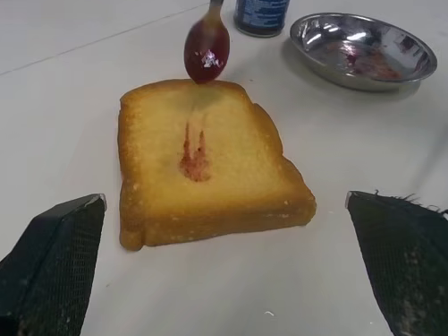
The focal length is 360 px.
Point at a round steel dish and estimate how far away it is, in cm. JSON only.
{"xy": [363, 49], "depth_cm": 37.9}
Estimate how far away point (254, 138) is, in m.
0.243
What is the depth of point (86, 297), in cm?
8.4
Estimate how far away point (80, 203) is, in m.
0.087
